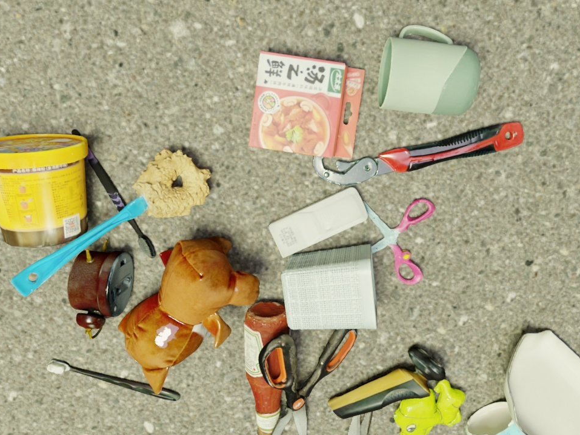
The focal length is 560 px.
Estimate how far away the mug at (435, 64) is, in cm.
66.5
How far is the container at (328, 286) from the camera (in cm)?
70.3
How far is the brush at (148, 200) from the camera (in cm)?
65.6
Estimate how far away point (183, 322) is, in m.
0.634
